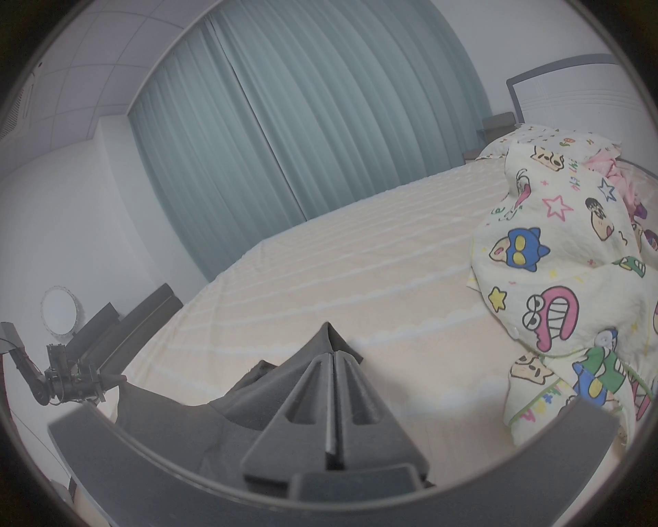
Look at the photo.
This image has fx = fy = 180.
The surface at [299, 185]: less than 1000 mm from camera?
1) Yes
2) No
2) No

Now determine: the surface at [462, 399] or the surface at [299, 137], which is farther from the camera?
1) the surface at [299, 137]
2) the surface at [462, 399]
1) the surface at [299, 137]

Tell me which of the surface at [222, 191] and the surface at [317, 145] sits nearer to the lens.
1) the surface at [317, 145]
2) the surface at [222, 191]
1) the surface at [317, 145]

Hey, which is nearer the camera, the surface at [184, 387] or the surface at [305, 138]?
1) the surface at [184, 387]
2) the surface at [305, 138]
1) the surface at [184, 387]

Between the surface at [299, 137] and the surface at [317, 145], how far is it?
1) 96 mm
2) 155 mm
2) 155 mm

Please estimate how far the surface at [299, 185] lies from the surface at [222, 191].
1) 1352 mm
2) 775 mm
2) 775 mm

